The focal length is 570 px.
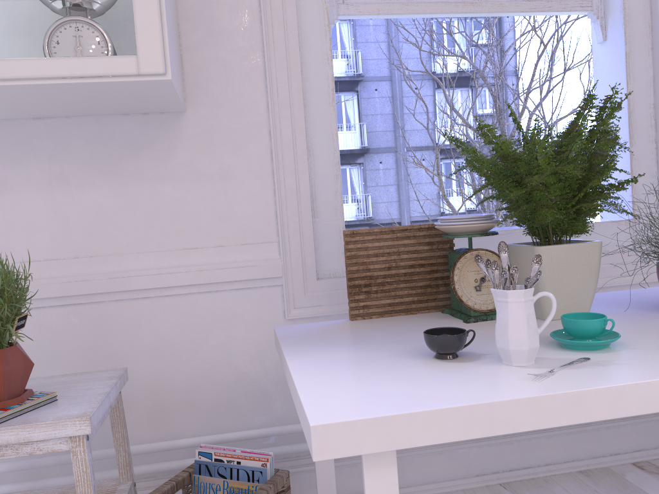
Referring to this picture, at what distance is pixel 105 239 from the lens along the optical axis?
1672 mm

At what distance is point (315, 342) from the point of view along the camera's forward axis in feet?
4.13

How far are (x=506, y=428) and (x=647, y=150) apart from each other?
5.17 feet

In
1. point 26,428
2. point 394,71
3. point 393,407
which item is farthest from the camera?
point 394,71

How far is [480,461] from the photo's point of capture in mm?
1874

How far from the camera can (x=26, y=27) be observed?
125 cm

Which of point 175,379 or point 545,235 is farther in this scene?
point 175,379

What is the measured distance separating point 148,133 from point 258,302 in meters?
0.60

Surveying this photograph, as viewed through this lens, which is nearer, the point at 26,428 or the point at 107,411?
the point at 26,428

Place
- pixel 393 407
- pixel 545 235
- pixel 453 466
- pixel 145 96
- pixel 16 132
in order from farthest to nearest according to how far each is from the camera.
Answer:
pixel 453 466, pixel 16 132, pixel 145 96, pixel 545 235, pixel 393 407

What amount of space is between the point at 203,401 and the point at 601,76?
180 cm

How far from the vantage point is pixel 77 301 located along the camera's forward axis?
1657mm

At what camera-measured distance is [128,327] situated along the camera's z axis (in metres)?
1.69

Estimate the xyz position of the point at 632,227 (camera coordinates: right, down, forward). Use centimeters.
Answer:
(106, -7, 199)

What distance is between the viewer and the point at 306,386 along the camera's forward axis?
0.93m

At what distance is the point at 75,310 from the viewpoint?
167cm

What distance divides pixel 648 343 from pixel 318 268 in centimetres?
99

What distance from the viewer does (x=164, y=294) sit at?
170 cm

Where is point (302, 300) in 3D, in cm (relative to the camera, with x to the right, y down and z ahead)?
(-8, 17, 177)

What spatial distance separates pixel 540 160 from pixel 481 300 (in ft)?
1.19

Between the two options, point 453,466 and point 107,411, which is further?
point 453,466

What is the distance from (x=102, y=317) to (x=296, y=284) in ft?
1.90

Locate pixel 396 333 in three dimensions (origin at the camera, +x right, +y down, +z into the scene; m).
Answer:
(0.15, 0.20, 1.29)
